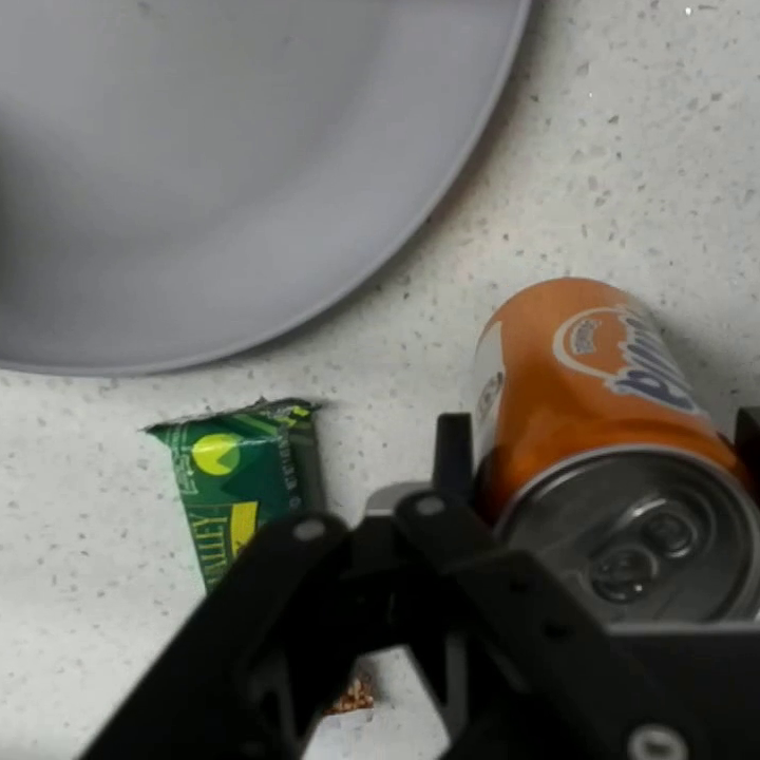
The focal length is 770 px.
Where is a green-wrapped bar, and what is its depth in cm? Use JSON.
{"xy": [236, 487], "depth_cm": 24.1}
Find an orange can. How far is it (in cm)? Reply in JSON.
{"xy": [590, 371], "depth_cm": 16.5}
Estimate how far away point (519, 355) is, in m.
0.184
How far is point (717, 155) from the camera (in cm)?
21.9
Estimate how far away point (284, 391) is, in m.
0.251
